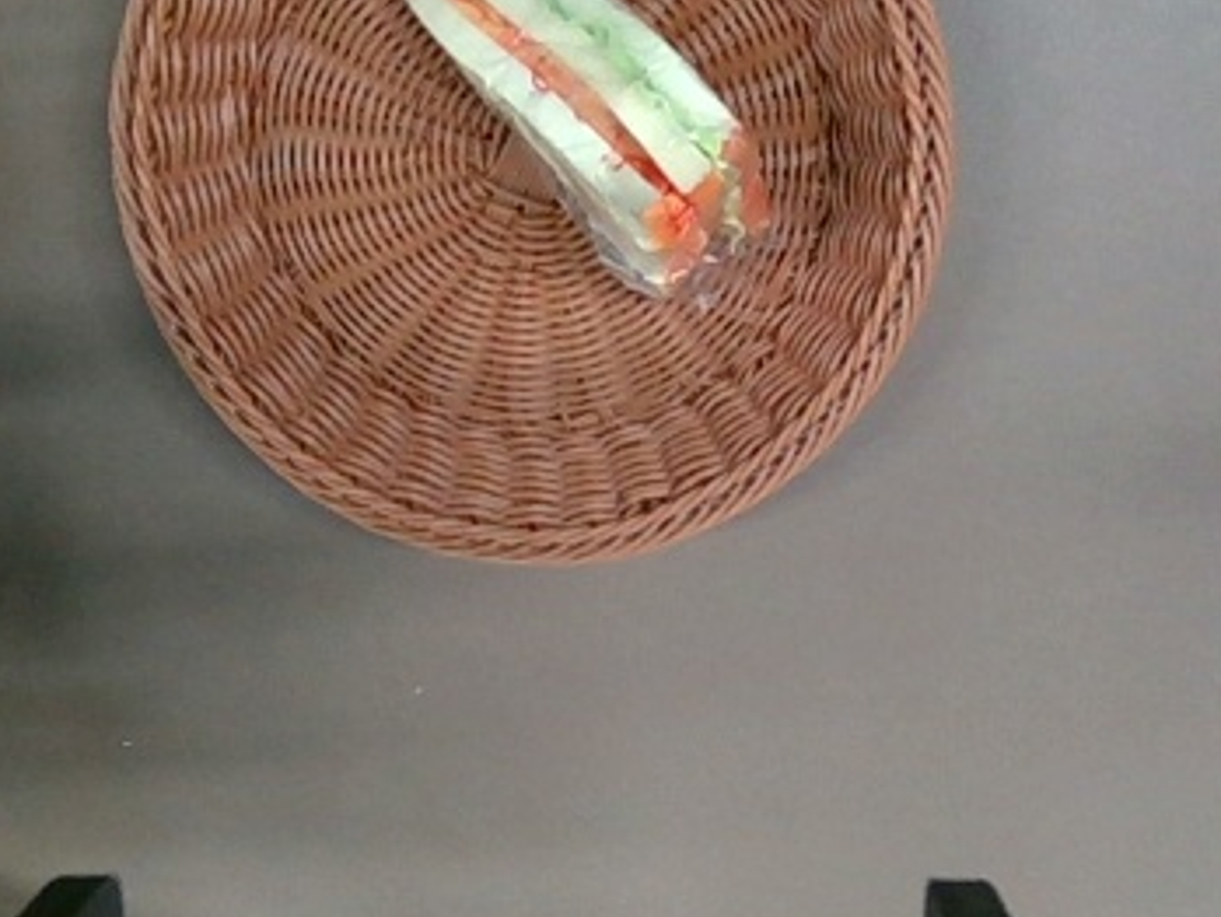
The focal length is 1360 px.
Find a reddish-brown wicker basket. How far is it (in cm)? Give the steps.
Pixel: (243, 278)
Edge pixels: (110, 133), (953, 133)
Size in the image = 953 - 110 = 843 px
Physical size ~ 29.3 cm
Depth = focal length * physical size / size in the image = 1360 * 29.3 / 843 = 47.3 cm
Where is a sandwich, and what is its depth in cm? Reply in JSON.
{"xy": [586, 99], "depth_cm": 42.0}
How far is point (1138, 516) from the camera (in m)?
0.569
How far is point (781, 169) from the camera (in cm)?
51.1
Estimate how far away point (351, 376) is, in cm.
53.6
